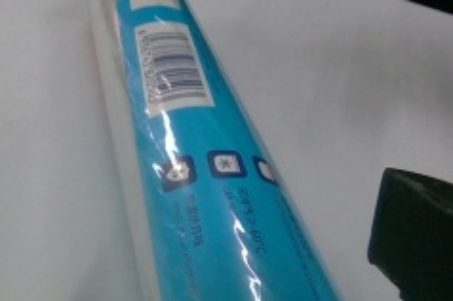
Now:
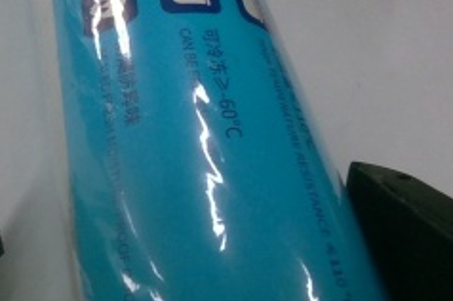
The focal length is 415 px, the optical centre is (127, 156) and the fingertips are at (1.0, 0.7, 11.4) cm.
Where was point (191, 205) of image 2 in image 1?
[241, 296]
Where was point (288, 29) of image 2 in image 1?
[293, 179]
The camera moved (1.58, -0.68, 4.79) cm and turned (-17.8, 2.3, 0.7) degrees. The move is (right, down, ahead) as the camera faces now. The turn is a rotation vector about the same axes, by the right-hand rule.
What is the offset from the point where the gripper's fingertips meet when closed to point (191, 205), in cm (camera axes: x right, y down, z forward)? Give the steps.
Match in image 1: (241, 296)
Lens distortion: small
Corrected for the turn = (241, 296) rotated by (17.8, -2.3, -0.7) degrees = (219, 160)
Disparity in y = 160 - 205 = -45 px
Pixels from centre = 160 - 156 = 4 px
Depth = (focal length · move down - pixels from centre · move ahead) / disparity = (415 · (-0.68) - 4 · 4.79) / (-45) = (-282.2 - 19.16) / (-45) = -301.36 / (-45) = 6.7 cm
Right of the camera = (x - centre x) · depth / focal length = (191 - 127) · 6.7 / 415 = 1.0 cm
Down from the camera = (y - centre y) · depth / focal length = (205 - 156) · 6.7 / 415 = 0.8 cm
From the fingertips = (right, down, depth) - fingertips = (1.0, 0.8, 6.7) - (1.0, 0.7, 11.4) = (0.0, 0.1, -4.7) cm
Between the fingers? maybe
